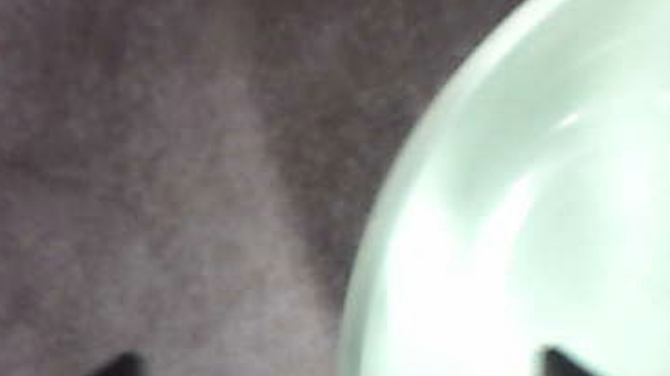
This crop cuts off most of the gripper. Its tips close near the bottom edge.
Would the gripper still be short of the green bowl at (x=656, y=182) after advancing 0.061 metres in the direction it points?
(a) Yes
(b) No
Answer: b
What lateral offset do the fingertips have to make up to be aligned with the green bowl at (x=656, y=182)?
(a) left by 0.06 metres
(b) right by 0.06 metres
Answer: b
